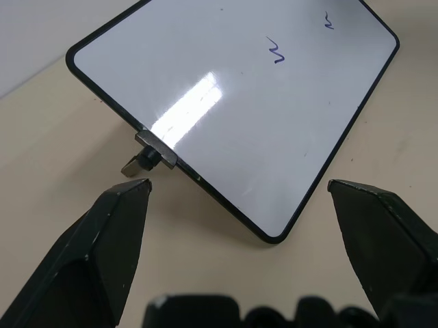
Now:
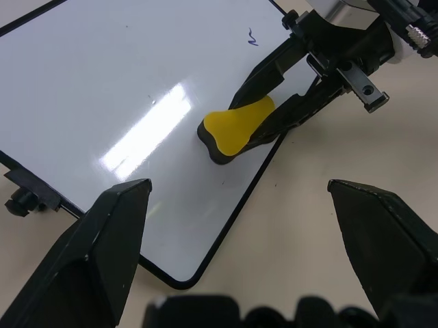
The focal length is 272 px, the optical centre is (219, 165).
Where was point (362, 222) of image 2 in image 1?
on the gripper
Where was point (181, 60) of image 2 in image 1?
[267, 39]
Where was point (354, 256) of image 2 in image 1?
on the gripper
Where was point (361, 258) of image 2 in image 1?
on the gripper
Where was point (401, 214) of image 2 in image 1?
on the gripper
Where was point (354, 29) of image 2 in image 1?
out of view
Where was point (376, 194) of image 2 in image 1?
on the gripper
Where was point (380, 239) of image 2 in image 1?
on the gripper
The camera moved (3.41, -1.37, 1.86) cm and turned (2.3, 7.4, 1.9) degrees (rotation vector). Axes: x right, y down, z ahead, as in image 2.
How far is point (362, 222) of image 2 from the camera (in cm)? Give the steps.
Match in image 1: it moves with the camera, so can't triangulate
Depth ≈ 8.2 cm
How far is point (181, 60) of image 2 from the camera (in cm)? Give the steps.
Match in image 1: (267, 39)
Lens distortion: small
With the camera's turn undone = (267, 39) rotated by (-2.3, -7.4, -1.9) degrees = (227, 53)
Parallax in x = 227 − 181 = 46 px
Pixels from centre = 227 − 219 = 8 px
Depth = (focal length × move right − pixels from centre × move ahead) / parallax = (272 × 3.41 − 8 × 1.86) / 46 = (927.52 − 14.88) / 46 = 912.64 / 46 = 19.8 cm
